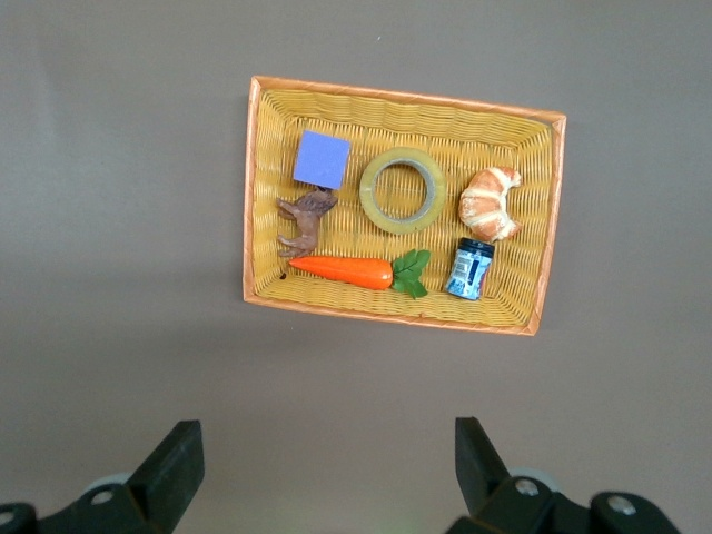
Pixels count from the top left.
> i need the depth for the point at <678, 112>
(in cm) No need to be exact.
59 centimetres, roughly.
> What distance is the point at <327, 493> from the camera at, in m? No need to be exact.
0.67 metres, roughly.
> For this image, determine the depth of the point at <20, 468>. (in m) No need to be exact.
The camera is 0.65 metres from the point at <20, 468>.
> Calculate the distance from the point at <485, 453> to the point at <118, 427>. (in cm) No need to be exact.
Roughly 69 centimetres in a straight line.
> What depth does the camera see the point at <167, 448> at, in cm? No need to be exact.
About 13 centimetres from the camera.
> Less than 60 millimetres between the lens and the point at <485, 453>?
No.
